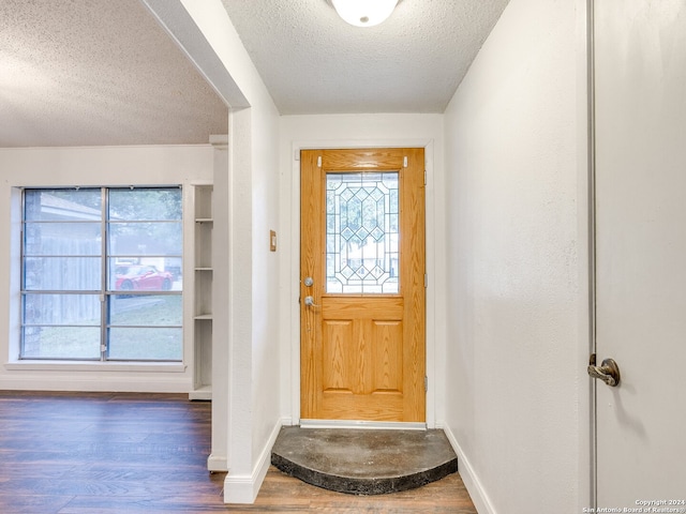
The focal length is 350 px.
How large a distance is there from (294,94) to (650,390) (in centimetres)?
229

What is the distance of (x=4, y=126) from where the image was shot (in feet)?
10.1

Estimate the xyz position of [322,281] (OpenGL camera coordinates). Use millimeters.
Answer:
(-156, -180, -2637)

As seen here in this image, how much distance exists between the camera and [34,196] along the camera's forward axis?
378cm

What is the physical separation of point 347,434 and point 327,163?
1.96m

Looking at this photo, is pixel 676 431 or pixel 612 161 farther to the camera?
pixel 612 161

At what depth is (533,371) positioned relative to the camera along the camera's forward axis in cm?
129

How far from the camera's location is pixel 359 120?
103 inches

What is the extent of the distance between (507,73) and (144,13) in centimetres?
166

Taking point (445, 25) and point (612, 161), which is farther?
point (445, 25)

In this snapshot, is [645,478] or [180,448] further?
[180,448]

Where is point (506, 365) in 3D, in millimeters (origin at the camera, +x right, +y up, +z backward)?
(696, -463, -1505)

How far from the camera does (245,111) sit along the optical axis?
1.92 m

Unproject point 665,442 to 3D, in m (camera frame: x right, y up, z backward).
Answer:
(0.69, -0.40, -0.76)

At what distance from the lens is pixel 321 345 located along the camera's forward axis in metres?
2.64

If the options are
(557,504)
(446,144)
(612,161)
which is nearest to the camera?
(612,161)

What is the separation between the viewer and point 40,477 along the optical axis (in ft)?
7.00

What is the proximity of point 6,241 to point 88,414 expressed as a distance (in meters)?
2.09

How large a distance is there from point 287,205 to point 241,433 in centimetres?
153

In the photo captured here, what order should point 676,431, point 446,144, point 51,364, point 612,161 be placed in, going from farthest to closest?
point 51,364 → point 446,144 → point 612,161 → point 676,431

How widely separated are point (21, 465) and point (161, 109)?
2609mm

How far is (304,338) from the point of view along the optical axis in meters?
2.64

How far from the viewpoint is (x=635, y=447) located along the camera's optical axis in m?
0.85
